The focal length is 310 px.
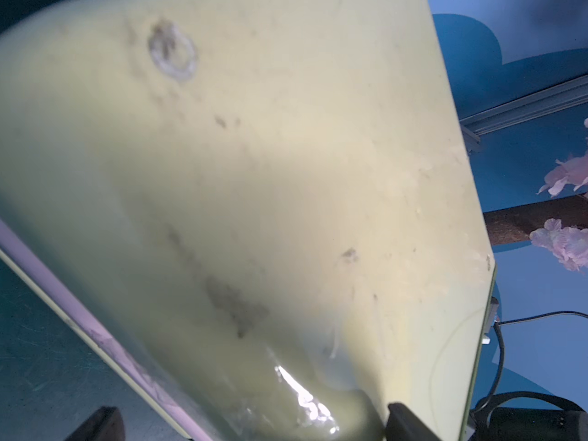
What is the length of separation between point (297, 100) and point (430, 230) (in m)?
0.095

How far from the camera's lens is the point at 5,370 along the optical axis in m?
0.184

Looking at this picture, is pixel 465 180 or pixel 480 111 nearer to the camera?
pixel 465 180

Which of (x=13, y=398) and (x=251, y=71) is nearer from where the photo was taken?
(x=251, y=71)

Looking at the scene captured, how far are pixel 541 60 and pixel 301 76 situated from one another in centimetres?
61.2

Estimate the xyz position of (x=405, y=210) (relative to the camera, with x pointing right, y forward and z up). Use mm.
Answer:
(40, 119, 3)

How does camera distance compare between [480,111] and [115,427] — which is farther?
[480,111]

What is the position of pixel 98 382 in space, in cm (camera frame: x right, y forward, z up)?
(-15.4, 22.4, -11.9)

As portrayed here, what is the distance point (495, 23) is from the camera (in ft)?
1.407

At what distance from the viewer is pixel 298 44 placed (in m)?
0.072

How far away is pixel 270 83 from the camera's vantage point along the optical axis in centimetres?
6.5

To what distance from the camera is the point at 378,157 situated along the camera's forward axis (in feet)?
0.337

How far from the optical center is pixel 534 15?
1.386 feet

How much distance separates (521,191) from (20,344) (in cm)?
78.0

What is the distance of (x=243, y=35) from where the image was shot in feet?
0.196

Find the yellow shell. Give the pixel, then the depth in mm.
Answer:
(224,174), 57 mm

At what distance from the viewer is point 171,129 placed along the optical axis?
0.163ft

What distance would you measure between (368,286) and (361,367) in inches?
0.88
